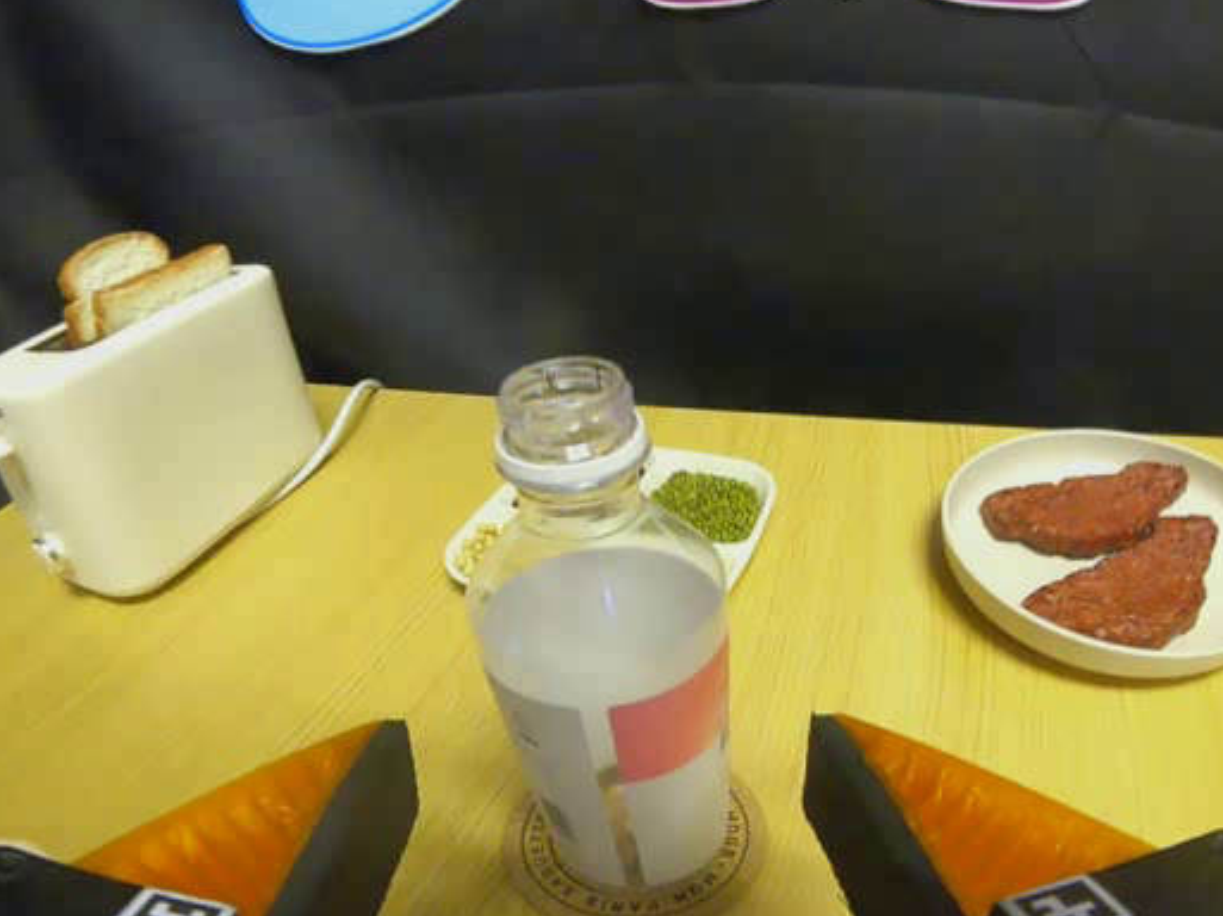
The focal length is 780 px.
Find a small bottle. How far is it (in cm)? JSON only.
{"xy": [592, 585], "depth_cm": 14.3}
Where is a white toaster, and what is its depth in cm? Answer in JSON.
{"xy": [149, 430], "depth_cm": 39.3}
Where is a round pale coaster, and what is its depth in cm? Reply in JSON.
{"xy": [592, 907], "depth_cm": 20.6}
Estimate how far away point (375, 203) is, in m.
0.644
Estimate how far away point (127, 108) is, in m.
0.654
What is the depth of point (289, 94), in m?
0.610
